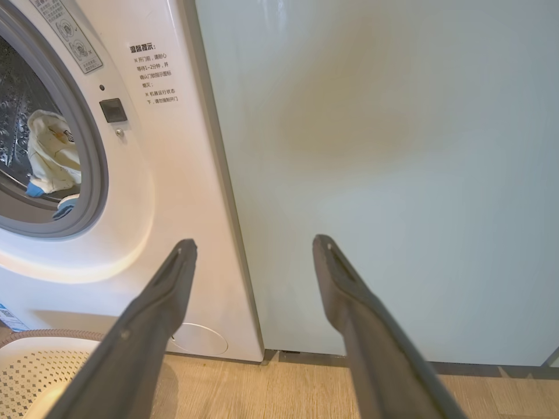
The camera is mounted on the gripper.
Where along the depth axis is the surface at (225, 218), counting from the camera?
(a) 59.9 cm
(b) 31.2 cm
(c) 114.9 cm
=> (b) 31.2 cm
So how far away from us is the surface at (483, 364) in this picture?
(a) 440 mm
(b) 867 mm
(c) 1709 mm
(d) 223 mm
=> (a) 440 mm
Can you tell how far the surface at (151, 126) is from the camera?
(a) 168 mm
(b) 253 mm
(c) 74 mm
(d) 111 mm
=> (b) 253 mm
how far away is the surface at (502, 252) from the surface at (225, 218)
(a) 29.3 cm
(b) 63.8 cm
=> (a) 29.3 cm
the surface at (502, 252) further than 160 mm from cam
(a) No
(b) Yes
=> (b) Yes
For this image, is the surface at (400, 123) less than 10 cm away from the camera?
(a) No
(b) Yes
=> (a) No
